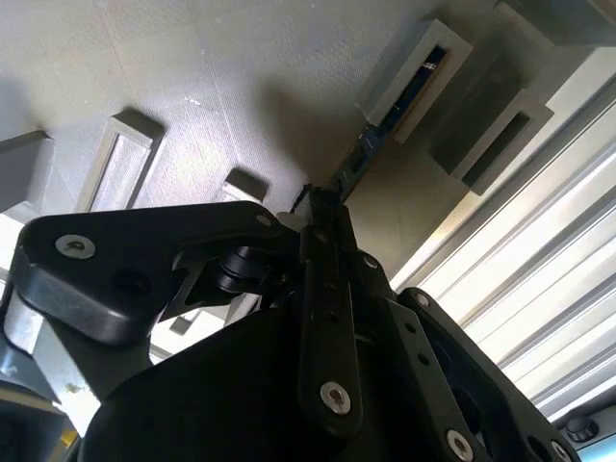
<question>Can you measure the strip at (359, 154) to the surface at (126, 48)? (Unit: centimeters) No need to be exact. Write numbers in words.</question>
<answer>nine centimetres</answer>
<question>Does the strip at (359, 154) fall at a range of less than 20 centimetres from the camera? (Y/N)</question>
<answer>Y</answer>
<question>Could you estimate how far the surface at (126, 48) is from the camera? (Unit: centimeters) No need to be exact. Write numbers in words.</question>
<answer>fourteen centimetres</answer>
